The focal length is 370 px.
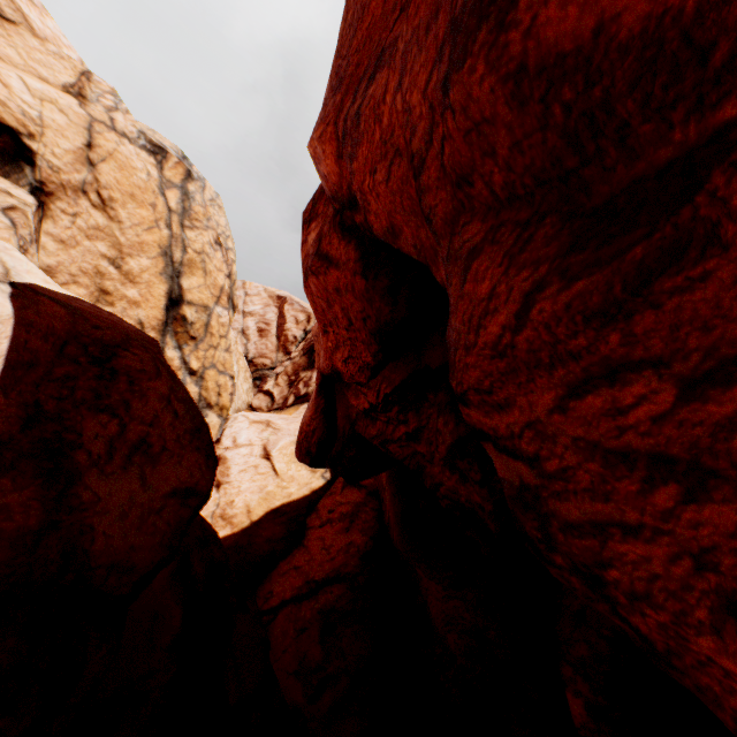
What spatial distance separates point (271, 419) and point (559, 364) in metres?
22.0

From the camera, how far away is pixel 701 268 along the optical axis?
1.65 m

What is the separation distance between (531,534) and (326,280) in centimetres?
458

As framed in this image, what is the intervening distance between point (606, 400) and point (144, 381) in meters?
4.66

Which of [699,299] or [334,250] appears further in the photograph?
[334,250]

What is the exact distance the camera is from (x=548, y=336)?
223cm

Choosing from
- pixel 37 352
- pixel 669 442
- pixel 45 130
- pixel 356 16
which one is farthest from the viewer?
pixel 45 130

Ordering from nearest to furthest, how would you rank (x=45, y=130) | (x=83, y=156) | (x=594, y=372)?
(x=594, y=372) < (x=45, y=130) < (x=83, y=156)

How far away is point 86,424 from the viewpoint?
398 centimetres

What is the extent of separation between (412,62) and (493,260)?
1624 millimetres

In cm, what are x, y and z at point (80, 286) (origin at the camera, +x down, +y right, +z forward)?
(-326, -1142, 1459)

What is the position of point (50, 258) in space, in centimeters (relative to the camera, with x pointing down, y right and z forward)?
(-402, -1165, 1348)

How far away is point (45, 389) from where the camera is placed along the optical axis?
12.1 ft

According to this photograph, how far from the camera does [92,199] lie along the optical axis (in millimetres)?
15141

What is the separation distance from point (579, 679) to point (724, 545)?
368 inches

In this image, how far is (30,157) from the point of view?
42.0ft

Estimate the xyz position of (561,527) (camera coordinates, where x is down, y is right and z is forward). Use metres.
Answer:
(1.08, 1.31, 2.50)

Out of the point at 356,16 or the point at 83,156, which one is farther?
the point at 83,156

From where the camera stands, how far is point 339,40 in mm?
4414

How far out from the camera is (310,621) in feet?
48.1

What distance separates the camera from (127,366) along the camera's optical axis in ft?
14.0

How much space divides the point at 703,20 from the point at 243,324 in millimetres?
42530
